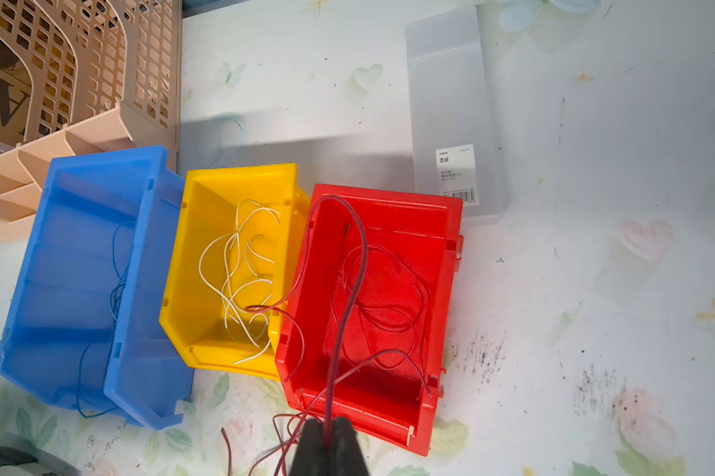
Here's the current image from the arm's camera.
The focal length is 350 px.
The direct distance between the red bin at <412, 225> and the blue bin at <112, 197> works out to 13.8 in.
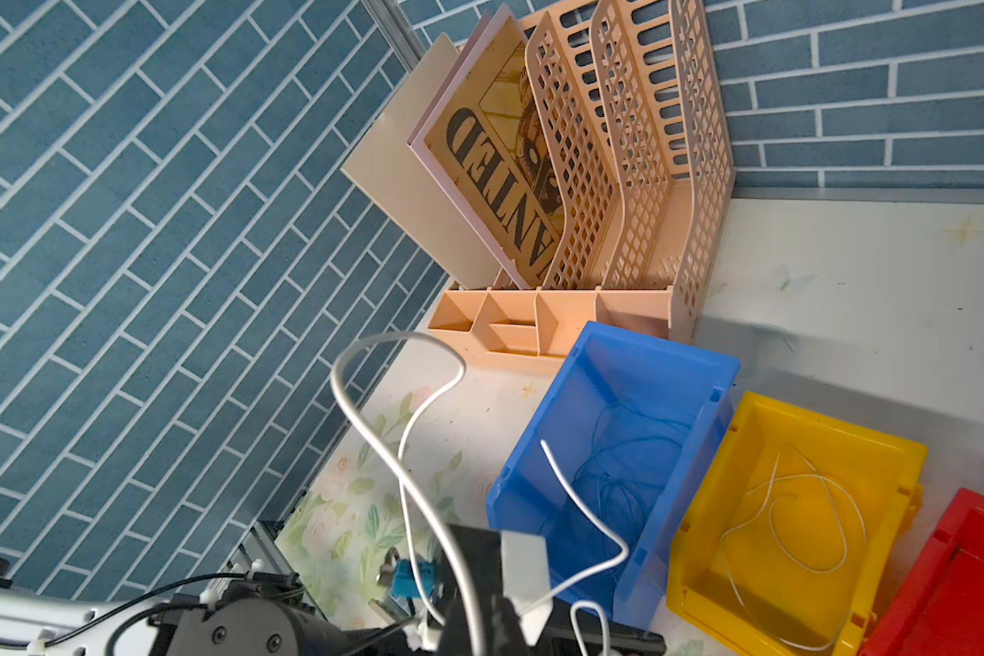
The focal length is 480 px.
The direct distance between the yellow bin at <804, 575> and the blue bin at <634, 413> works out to 7.9 in.
